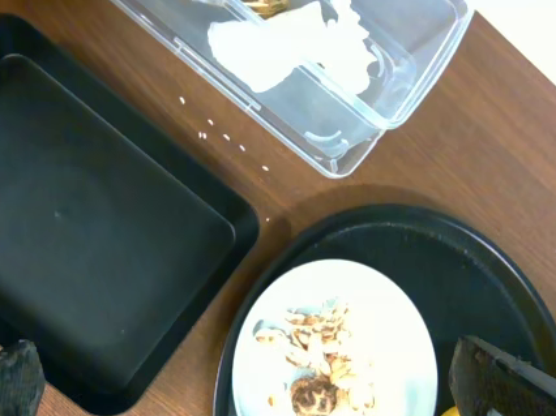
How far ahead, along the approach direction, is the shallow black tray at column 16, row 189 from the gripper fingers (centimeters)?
23 centimeters.
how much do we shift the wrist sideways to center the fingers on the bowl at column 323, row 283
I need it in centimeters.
6 centimeters right.
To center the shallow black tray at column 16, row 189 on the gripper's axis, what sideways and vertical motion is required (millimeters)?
182 millimeters left, 57 millimeters down.
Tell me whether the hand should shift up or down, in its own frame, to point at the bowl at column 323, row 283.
Down.
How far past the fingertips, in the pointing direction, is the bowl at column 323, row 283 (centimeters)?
24 centimeters.
